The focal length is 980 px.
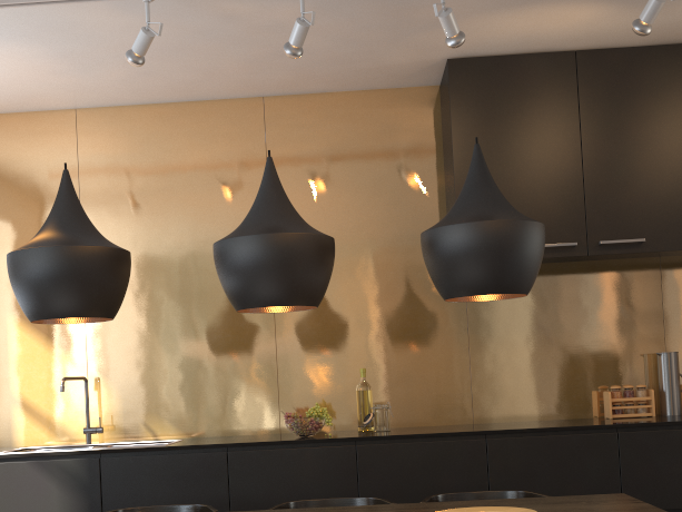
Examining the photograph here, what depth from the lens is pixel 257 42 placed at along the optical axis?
4793 millimetres

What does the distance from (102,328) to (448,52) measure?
7.86 ft

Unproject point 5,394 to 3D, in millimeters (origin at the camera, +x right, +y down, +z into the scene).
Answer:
(-1900, 780, 5467)

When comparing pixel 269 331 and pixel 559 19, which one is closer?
pixel 559 19

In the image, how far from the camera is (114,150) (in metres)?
5.63

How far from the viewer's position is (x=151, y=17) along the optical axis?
14.4 feet

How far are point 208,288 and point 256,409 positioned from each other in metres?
0.73

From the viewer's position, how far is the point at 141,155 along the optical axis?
18.5 feet

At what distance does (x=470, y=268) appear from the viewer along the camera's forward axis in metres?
3.15

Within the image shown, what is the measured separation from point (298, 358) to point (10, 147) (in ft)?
6.69

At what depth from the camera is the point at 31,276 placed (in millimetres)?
3149

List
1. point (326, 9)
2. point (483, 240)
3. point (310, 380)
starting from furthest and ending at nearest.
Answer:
point (310, 380) → point (326, 9) → point (483, 240)

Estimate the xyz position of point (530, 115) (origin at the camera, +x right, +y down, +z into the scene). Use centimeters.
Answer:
(96, -71, 513)

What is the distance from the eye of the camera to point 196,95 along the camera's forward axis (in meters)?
5.56

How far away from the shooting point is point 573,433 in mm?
4719

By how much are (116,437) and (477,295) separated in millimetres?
2963

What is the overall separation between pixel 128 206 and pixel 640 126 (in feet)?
9.13

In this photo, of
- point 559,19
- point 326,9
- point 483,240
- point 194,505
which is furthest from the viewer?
point 559,19

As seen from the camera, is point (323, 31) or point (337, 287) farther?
point (337, 287)

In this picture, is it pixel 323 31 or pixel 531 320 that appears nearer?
pixel 323 31

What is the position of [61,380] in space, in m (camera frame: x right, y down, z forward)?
(-1.48, 0.66, 5.15)

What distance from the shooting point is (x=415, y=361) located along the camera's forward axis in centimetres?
545

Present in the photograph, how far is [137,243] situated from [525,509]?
3037 millimetres
